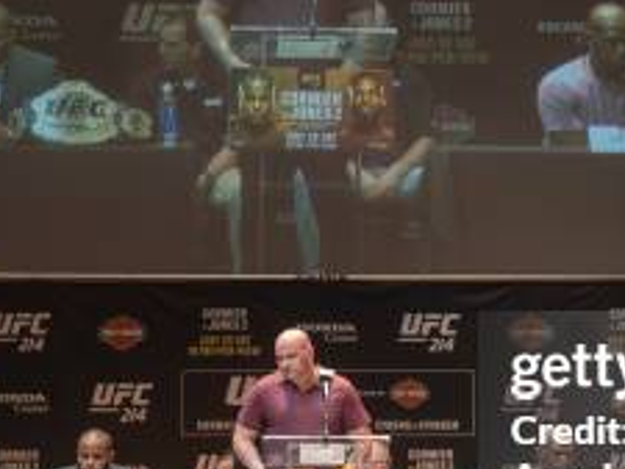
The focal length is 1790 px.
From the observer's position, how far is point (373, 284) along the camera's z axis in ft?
29.9

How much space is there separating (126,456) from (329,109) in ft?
6.87

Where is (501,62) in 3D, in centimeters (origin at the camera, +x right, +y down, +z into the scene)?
(101, -92, 955)

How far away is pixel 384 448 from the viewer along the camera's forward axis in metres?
5.94

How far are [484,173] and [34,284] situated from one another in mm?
2418

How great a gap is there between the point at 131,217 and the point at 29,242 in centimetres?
55

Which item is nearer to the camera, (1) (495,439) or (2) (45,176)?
(1) (495,439)

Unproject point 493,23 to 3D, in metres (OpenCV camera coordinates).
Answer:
(0.97, -1.13, 9.59)

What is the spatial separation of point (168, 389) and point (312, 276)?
94 centimetres

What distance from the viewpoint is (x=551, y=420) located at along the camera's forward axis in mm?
6664

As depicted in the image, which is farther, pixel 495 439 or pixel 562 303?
pixel 562 303

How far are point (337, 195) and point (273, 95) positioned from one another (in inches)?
24.7

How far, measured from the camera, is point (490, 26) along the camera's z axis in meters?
9.58

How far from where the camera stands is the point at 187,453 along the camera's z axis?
356 inches

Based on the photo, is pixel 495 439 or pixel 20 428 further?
pixel 20 428

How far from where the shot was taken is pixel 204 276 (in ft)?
30.1

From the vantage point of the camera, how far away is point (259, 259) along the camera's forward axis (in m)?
9.35

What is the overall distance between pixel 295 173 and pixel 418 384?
1287 mm

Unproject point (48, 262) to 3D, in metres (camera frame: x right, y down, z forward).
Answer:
(-1.38, 0.15, 9.35)

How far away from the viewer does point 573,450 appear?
661 centimetres

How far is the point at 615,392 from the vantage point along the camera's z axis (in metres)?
6.79
